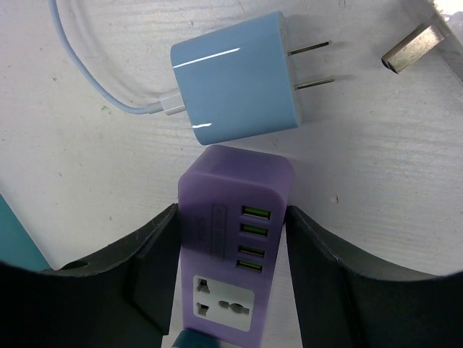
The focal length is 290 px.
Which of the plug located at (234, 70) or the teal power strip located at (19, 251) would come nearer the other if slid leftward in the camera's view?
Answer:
the plug
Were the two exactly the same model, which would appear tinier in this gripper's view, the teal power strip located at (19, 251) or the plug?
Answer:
the teal power strip
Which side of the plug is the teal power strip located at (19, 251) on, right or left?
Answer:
left
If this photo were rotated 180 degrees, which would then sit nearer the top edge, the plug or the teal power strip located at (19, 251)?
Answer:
the teal power strip
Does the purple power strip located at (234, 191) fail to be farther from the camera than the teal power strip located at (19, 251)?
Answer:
yes
